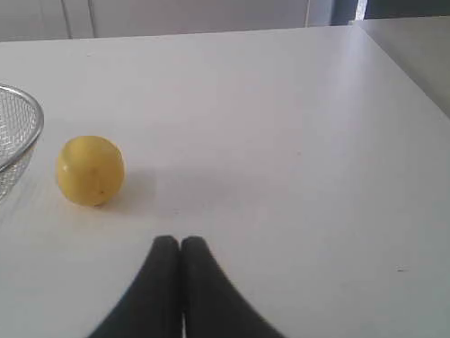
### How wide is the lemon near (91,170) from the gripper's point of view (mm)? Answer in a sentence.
A gripper closing on the lemon near (91,170) needs an opening of about 55 mm.

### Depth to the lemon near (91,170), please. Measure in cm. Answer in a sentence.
The lemon near (91,170) is at a depth of 34.4 cm.

